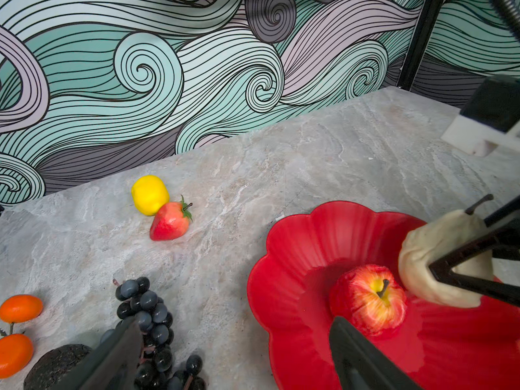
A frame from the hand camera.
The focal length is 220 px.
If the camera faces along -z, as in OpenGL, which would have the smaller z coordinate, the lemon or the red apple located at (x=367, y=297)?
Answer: The lemon
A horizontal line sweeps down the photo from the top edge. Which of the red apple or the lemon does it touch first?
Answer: The lemon
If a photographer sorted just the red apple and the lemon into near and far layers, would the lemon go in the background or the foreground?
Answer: The background
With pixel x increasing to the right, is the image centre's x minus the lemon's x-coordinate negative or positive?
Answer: Positive
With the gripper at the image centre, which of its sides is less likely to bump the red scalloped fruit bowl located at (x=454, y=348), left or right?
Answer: Left
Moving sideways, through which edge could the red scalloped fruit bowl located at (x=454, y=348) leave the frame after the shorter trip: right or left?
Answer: Right
